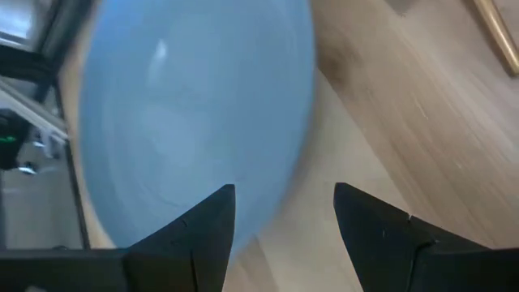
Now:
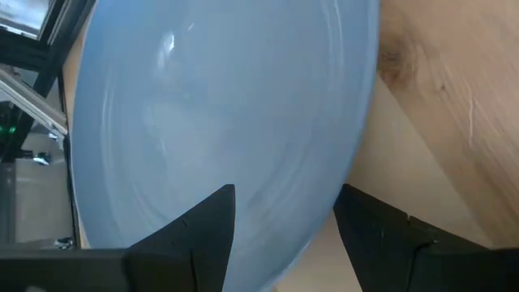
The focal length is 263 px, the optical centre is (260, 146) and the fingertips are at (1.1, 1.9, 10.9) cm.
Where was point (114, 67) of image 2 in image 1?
[113, 75]
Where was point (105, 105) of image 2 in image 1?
[106, 110]
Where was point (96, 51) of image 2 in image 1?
[96, 61]
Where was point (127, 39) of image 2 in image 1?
[124, 49]
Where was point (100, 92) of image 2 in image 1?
[102, 98]
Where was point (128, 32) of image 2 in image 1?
[125, 44]
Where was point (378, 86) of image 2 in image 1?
[323, 85]
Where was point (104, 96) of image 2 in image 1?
[105, 102]
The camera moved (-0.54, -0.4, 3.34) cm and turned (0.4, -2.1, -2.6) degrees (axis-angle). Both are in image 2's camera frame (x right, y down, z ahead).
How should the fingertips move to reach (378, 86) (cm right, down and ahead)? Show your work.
In image 1: (323, 85)
Lens distortion: small
Corrected for the turn = (323, 85) rotated by (-0.4, 2.1, 2.6) degrees = (336, 90)
Parallax in x = 336 − 378 = -42 px
Pixels from centre = 336 − 260 = 76 px
Depth = (focal length × move right − pixels from centre × move ahead) ÷ parallax = (263 × (-0.54) − 76 × 3.34) ÷ (-42) = (-142.02 − 253.84) ÷ (-42) = -395.86 ÷ (-42) = 9.4 cm
Right of the camera = (x − centre x) × depth ÷ focal length = (378 − 260) × 9.4 ÷ 263 = 4.2 cm
Down from the camera = (y − centre y) × depth ÷ focal length = (86 − 146) × 9.4 ÷ 263 = -2.1 cm
From the fingertips = (right, down, depth) − fingertips = (4.2, -2.1, 9.4) − (1.1, 1.9, 10.9) = (3.1, -4.0, -1.5) cm
Would the fingertips close on that exact spot? no
